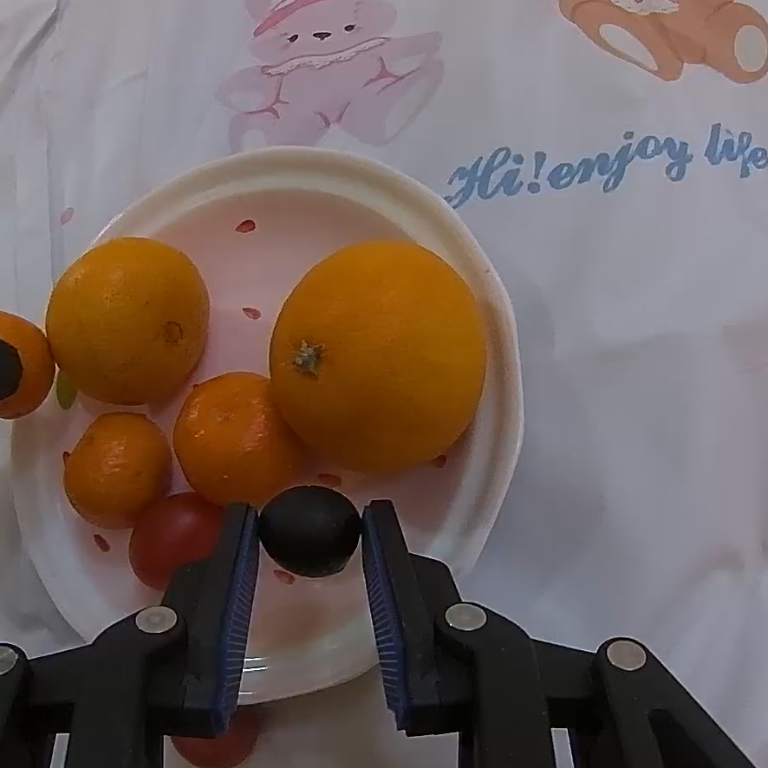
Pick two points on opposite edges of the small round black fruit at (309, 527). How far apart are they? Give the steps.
True span ≈ 2.2 cm
Edges: (300, 575), (318, 486)
Apparent span = √((318 − 300)² + (575 − 486)²) = 91 px
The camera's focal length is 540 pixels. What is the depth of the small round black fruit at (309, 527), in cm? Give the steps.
Depth = focal length × true span ÷ apparent span = 540 × 2.2 ÷ 91 = 13.1 cm
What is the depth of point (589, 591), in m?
0.122
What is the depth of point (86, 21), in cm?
31.1
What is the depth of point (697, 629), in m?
0.108
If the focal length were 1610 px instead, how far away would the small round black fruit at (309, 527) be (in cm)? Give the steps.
Depth = focal length × true span ÷ apparent span = 1610 × 2.2 ÷ 91 = 38.9 cm
